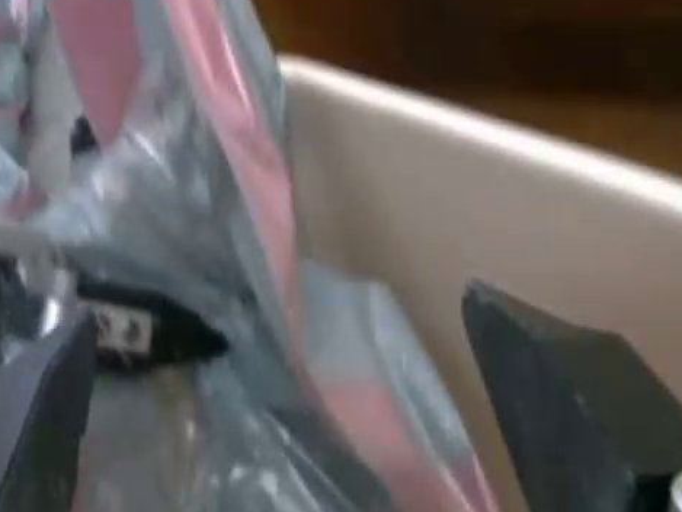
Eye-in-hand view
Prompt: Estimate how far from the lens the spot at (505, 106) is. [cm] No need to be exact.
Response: approximately 70 cm

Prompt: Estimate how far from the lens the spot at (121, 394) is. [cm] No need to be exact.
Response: approximately 21 cm

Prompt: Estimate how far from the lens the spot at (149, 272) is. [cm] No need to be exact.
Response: approximately 21 cm

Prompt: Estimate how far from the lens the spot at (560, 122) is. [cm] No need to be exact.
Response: approximately 66 cm

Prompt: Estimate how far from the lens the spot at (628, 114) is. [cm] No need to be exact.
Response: approximately 65 cm

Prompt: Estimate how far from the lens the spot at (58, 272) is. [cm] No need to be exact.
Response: approximately 19 cm

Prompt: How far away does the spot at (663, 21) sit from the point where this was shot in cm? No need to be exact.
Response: approximately 72 cm

